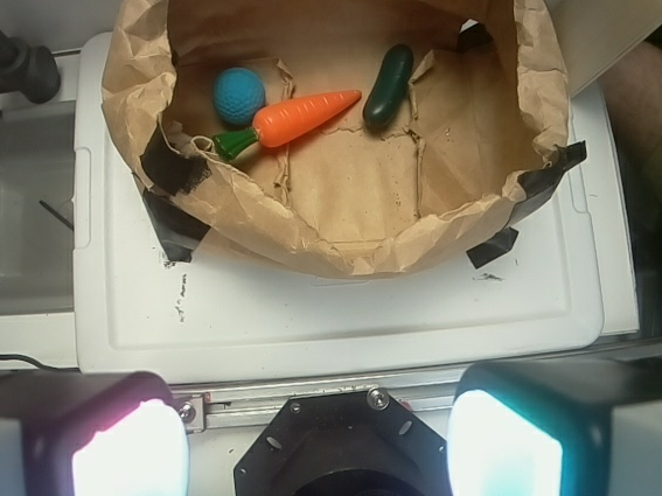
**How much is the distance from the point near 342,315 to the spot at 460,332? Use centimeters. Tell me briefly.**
They're about 9 cm apart.

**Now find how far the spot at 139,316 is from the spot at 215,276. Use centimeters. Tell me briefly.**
Roughly 7 cm.

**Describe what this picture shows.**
A robot's wrist or gripper camera looks down at an open brown paper bag taped onto a white plastic surface, with a blue ball, a toy carrot and a dark green cucumber-like object inside it.

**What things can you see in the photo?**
I can see a brown paper bag, a blue ball, an orange toy carrot, a dark green elongated object, black tape, a white plastic surface and parts of the gripper.

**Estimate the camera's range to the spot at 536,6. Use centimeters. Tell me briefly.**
The spot at 536,6 sits about 20 cm away.

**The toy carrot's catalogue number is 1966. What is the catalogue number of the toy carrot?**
The toy carrot's catalogue number is 1966.

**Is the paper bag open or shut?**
The paper bag is open.

